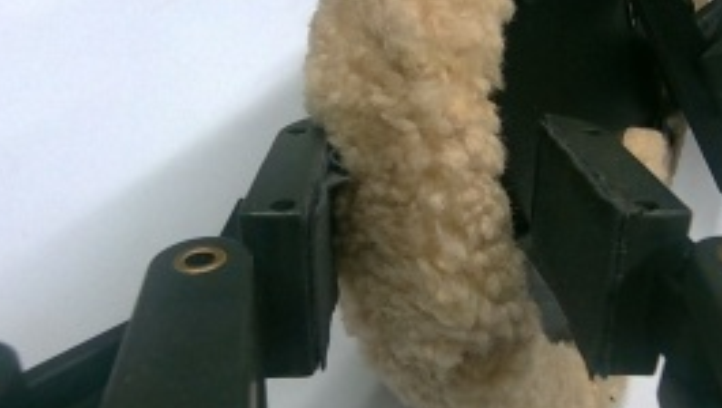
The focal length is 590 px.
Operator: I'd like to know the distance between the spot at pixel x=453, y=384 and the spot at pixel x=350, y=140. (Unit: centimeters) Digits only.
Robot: 4.5
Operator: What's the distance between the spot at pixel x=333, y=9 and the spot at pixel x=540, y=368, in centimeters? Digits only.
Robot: 7.3
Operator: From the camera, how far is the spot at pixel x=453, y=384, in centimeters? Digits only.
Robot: 10.1
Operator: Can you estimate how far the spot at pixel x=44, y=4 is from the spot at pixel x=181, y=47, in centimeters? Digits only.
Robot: 4.8
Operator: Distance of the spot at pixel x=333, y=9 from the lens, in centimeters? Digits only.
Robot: 9.8
